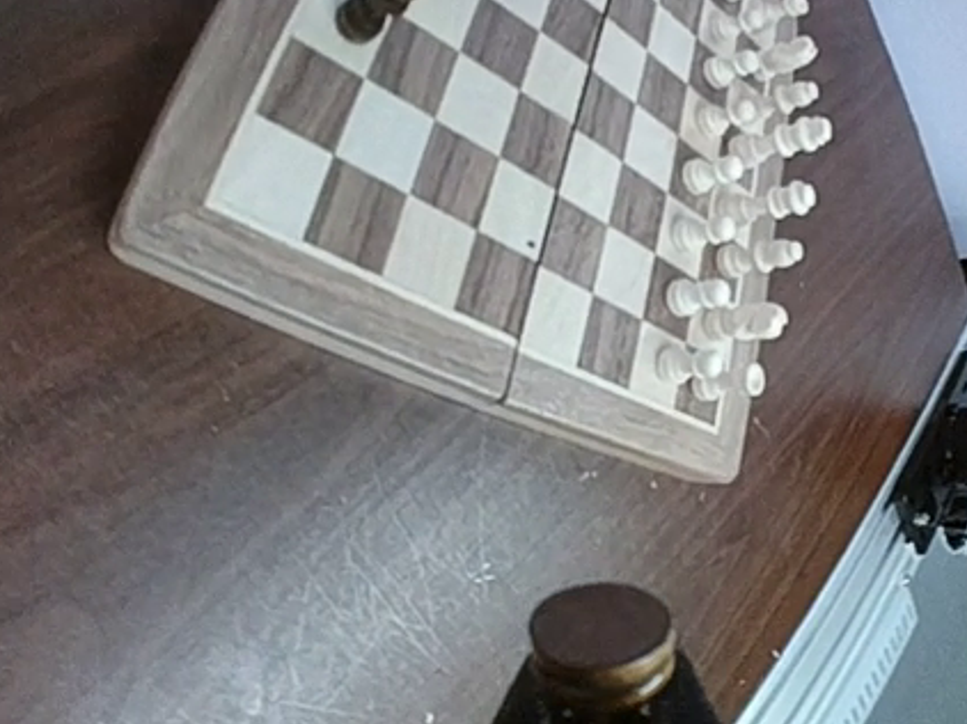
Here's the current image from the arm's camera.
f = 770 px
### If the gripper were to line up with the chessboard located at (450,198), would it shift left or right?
Left.

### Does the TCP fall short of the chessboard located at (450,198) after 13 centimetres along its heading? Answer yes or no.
Yes.

